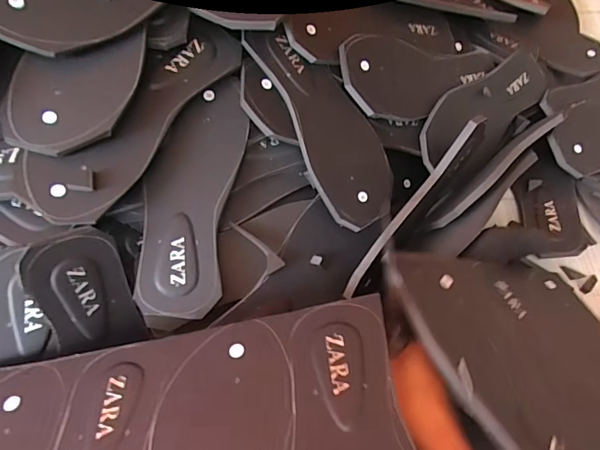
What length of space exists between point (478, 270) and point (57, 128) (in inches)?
16.78

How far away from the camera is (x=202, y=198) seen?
1.454 feet

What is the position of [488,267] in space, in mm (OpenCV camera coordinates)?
(205, 46, 459)

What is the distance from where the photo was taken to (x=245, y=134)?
463 millimetres

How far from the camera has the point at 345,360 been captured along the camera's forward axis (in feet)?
1.042

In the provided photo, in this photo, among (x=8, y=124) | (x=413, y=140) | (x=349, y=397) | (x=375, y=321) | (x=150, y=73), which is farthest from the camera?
(x=413, y=140)

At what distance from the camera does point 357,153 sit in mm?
476

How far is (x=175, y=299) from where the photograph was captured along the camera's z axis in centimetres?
42.1

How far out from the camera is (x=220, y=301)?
437 mm

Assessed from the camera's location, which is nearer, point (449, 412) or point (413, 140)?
point (449, 412)

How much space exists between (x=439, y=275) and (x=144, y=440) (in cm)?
28.0

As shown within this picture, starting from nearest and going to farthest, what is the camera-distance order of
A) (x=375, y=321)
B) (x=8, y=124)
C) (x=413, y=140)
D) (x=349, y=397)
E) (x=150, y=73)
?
(x=349, y=397), (x=375, y=321), (x=8, y=124), (x=150, y=73), (x=413, y=140)

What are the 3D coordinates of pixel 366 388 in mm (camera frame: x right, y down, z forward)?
(47, 114, 300)

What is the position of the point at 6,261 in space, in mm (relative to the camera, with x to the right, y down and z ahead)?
(-252, 31, 390)

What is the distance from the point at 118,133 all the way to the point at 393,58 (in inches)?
12.83

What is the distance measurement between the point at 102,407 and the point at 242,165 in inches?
10.14

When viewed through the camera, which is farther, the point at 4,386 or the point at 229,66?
the point at 229,66

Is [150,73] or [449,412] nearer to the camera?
[449,412]

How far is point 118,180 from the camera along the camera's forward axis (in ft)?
1.351

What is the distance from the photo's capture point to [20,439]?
326mm

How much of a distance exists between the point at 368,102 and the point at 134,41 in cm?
24.8

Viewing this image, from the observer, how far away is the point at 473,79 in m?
0.568

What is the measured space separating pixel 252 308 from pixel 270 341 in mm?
106
